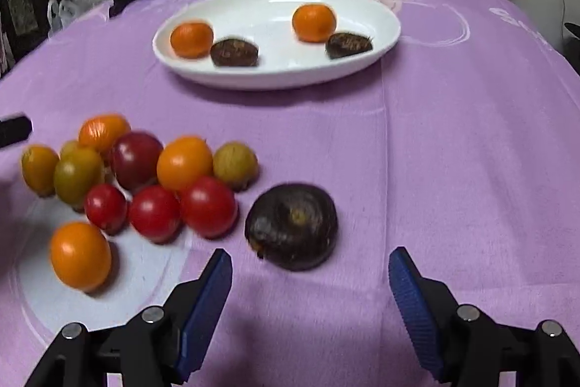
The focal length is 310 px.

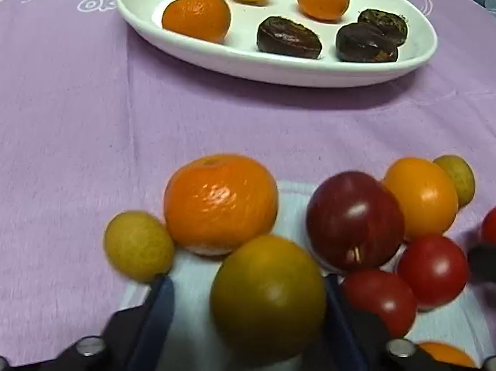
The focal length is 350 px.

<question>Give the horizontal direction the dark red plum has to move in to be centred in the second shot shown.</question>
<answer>left</answer>
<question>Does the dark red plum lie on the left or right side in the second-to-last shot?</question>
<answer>left</answer>
